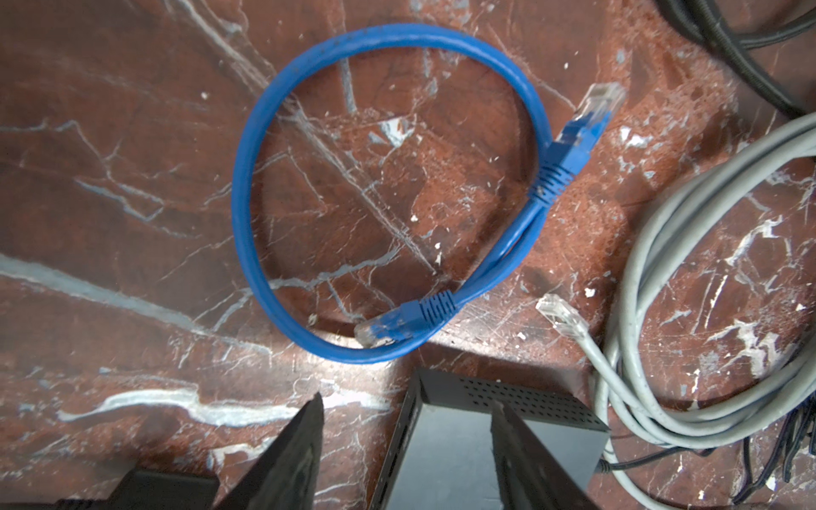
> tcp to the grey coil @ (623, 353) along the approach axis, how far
0.043 meters
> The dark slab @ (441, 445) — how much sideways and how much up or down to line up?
Right 0.015 meters; down 0.031 meters
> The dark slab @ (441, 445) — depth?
0.118 meters
